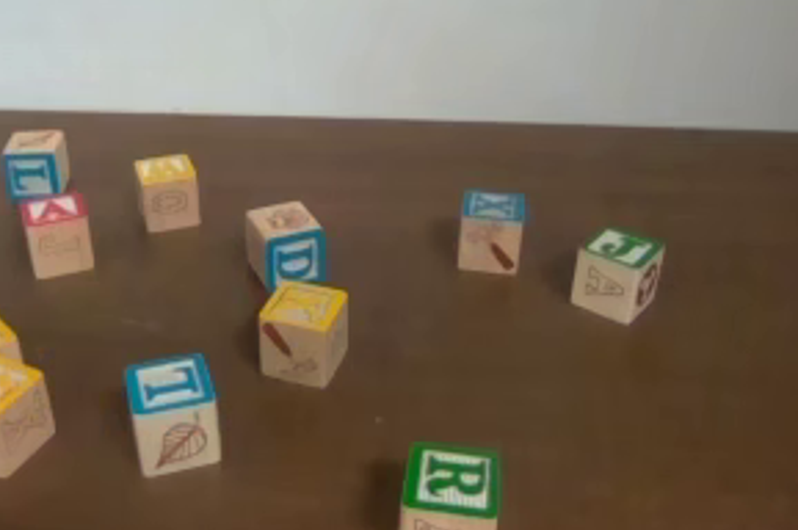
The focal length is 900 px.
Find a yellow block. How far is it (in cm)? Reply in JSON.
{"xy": [305, 305], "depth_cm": 38.1}
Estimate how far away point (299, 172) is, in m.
0.566
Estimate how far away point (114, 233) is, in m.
0.499
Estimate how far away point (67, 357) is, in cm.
40.3
